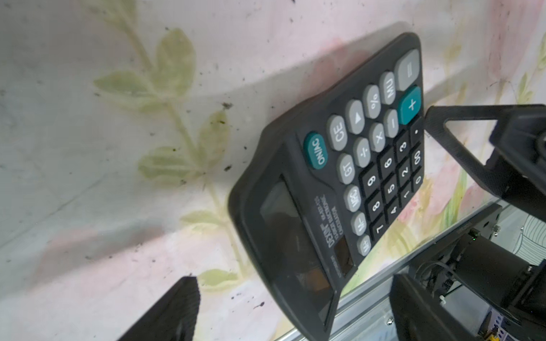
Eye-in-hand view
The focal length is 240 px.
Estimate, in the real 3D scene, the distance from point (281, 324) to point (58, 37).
203 millimetres

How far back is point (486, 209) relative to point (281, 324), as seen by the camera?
129 millimetres

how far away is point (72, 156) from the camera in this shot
94 millimetres

